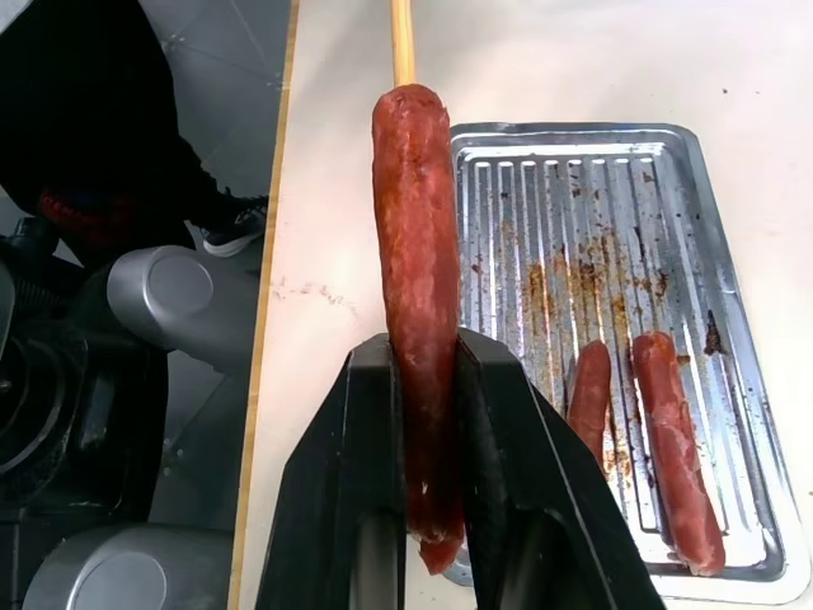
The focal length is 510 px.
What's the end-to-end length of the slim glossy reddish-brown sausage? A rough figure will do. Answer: 9 cm
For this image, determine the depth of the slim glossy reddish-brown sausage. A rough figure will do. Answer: 9 cm
